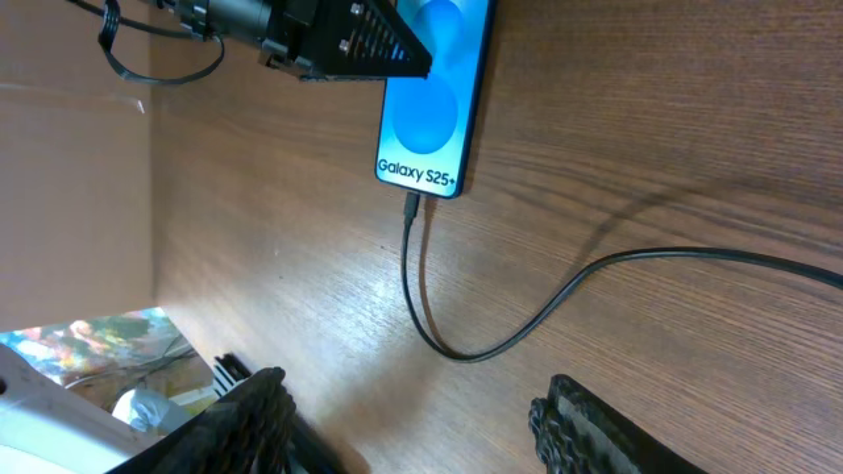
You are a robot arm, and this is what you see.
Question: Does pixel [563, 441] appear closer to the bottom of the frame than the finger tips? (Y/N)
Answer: Y.

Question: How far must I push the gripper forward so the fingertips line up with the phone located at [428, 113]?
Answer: About 246 millimeters.

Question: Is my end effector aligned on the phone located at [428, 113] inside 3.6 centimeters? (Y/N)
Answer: Y.

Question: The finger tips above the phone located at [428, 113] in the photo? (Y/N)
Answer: N.

